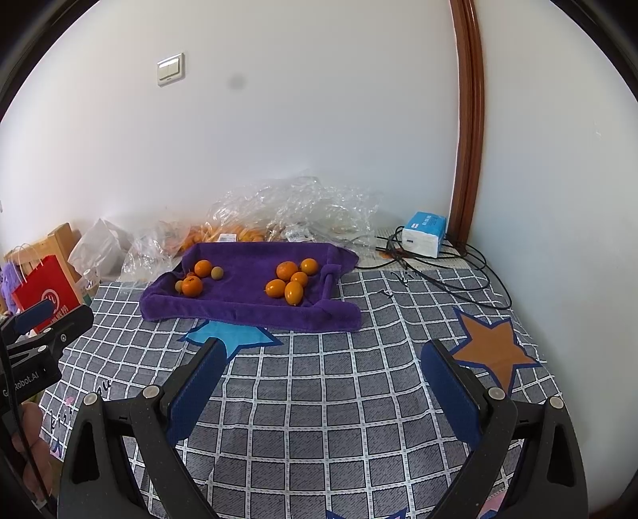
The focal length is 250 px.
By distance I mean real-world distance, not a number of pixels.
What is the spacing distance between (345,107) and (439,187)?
34.2 centimetres

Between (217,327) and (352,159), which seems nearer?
(217,327)

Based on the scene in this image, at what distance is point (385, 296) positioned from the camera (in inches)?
16.26

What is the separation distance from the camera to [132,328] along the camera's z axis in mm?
349

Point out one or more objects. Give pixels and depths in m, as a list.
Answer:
- purple towel [247,310]: 0.361 m
- blue-white box [424,234]: 0.514 m

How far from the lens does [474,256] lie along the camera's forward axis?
0.55 metres

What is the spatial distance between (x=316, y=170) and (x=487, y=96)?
0.52 metres

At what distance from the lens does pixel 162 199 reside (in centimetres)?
60.9

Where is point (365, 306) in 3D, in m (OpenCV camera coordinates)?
(0.070, 0.059, 0.404)

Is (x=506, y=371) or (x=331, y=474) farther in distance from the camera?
(x=506, y=371)

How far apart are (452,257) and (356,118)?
41.9 cm

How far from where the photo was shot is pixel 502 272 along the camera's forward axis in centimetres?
48.0

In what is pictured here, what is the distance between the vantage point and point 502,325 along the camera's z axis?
33.9 cm

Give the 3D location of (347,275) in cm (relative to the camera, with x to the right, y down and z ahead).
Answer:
(4.6, 0.9, 47.8)

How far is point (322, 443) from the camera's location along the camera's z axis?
8.63 inches

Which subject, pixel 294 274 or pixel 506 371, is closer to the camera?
pixel 506 371

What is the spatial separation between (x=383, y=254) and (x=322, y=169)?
267 millimetres

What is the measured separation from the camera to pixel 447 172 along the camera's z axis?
0.60 meters
